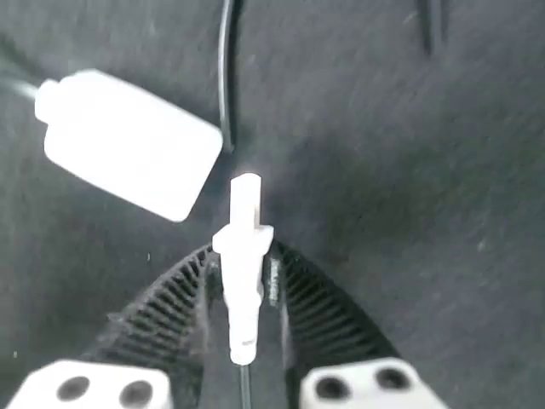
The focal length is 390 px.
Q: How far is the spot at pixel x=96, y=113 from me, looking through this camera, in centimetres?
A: roughly 11.8 cm
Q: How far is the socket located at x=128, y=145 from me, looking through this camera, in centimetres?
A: roughly 12.0 cm
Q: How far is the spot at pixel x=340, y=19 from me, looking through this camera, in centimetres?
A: roughly 11.7 cm
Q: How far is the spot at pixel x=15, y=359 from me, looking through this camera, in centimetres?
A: roughly 19.3 cm
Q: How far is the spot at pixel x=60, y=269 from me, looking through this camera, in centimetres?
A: roughly 16.6 cm
